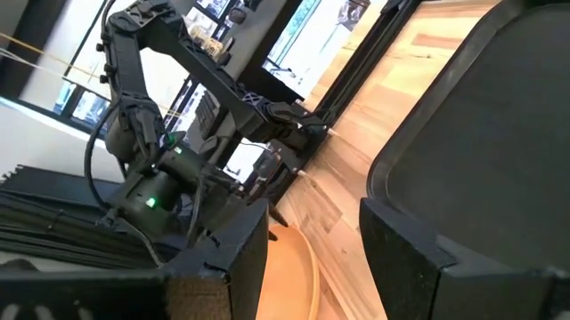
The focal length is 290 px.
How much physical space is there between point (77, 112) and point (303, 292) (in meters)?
3.34

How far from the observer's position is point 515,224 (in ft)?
0.94

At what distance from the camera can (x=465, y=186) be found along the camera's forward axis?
34.0cm

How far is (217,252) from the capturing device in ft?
0.21

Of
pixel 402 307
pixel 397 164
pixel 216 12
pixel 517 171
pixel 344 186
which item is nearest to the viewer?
pixel 402 307

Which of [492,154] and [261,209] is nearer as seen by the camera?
[261,209]

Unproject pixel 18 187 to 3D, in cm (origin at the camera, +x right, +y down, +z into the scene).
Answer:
(-231.8, 22.5, 243.9)

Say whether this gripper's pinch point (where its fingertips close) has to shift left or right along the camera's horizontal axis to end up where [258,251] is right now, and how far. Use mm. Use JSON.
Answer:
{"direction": "left", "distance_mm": 20}

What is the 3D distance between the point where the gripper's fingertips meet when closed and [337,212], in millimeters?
396

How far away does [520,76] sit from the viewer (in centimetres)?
34.7

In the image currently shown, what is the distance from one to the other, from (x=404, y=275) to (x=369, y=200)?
33 mm

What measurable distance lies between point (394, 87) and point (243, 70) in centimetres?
52.1

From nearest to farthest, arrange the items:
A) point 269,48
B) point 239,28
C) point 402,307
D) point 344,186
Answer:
point 402,307, point 344,186, point 269,48, point 239,28

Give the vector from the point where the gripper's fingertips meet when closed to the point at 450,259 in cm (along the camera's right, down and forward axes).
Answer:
(2.4, 0.3, -4.7)

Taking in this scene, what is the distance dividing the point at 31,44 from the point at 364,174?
135.41 inches

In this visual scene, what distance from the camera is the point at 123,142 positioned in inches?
14.49

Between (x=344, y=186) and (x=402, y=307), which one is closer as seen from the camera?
(x=402, y=307)

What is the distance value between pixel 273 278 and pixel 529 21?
0.55m

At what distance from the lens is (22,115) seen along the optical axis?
2.65 meters

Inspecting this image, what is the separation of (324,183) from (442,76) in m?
0.27

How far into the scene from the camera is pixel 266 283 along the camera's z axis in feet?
1.82

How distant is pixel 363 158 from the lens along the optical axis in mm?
499

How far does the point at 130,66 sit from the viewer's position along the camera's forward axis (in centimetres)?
41.8

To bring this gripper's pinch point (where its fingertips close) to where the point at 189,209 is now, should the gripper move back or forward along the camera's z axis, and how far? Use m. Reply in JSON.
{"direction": "forward", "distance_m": 0.261}

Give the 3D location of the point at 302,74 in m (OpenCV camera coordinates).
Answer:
(0.130, -0.921, 3.075)

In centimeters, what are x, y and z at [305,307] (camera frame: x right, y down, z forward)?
(2.5, 23.0, 45.1)

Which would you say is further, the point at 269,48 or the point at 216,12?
the point at 216,12
